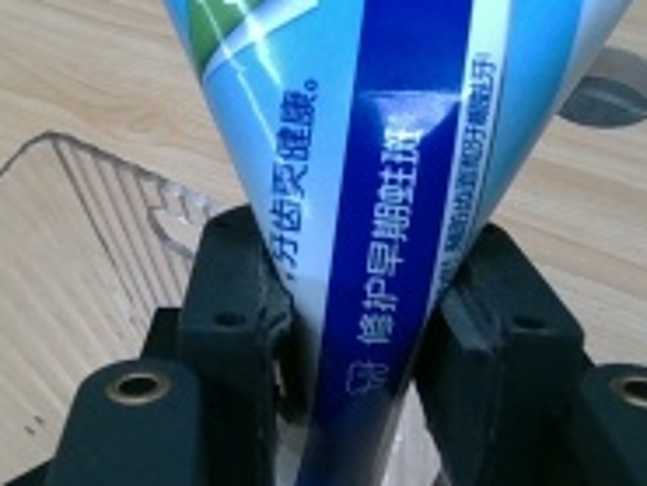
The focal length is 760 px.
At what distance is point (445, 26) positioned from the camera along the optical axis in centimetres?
7.4

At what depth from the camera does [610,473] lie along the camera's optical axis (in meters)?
0.067

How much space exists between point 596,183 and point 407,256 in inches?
8.80

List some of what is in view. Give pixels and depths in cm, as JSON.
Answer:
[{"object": "toothpaste tube", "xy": [386, 176], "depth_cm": 7.9}]

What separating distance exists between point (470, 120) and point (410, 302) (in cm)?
2.1

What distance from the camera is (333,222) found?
82 millimetres

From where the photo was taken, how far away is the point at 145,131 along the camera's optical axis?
0.332 metres

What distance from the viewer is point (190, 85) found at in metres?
0.348

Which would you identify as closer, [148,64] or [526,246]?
[526,246]

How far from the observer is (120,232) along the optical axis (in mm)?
176

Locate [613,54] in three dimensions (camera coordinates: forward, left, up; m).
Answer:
(0.327, -0.122, 0.080)

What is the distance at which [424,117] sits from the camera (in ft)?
0.253

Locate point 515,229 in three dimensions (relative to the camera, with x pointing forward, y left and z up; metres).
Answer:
(0.277, -0.069, 0.005)

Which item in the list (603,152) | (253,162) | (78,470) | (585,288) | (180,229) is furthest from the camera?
(603,152)

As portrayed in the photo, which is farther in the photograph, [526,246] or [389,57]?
[526,246]

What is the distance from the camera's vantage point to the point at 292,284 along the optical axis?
0.086 meters

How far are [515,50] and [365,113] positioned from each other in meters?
0.016
